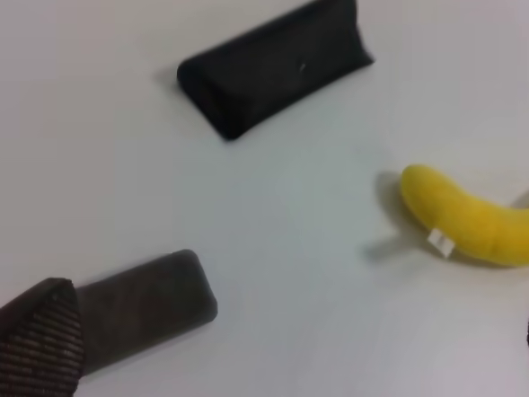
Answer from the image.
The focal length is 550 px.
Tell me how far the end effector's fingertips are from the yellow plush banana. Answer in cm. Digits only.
35.0

